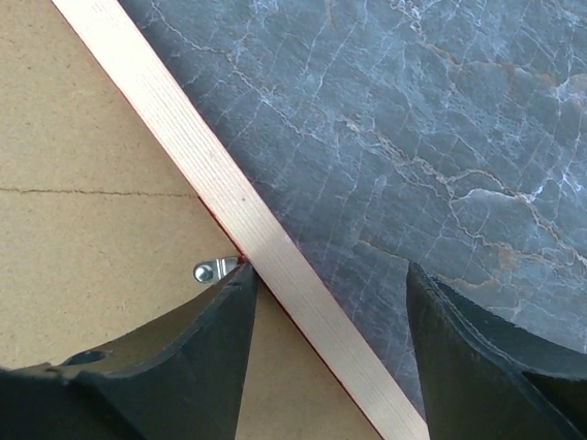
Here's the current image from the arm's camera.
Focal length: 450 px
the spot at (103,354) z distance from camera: 3.1 in
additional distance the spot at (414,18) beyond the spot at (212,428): 3.1 in
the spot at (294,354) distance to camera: 6.5 in
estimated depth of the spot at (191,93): 6.5 in
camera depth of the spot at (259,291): 6.4 in
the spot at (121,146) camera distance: 6.0 in
